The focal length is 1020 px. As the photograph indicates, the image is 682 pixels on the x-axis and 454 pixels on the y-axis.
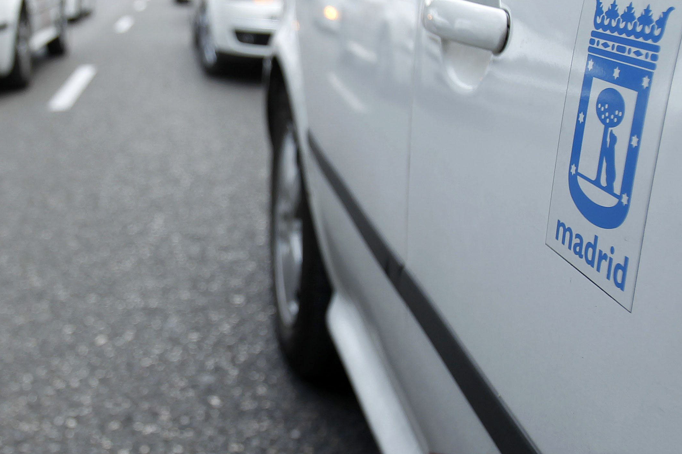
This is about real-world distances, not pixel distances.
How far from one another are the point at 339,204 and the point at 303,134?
1.52 ft

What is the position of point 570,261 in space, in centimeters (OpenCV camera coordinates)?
(22, 3, 103)

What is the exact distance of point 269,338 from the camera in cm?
299

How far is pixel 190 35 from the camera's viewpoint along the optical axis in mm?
11817

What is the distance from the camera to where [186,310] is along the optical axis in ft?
10.4

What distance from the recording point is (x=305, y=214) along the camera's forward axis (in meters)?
2.49

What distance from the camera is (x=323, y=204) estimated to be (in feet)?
7.31

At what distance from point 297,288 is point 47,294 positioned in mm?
1087

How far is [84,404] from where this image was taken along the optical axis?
2.54m

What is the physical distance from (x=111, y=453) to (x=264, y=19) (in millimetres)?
5408

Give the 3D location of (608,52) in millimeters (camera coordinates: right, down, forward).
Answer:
(244, -163, 976)

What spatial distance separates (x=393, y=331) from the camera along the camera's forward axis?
1697mm

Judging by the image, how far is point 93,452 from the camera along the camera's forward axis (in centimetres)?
232

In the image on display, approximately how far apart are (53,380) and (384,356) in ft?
3.90

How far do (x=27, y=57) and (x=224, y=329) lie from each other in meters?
5.10

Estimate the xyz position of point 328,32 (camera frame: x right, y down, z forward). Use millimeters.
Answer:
(-30, -419, 2181)

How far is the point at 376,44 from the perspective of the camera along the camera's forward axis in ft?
5.77
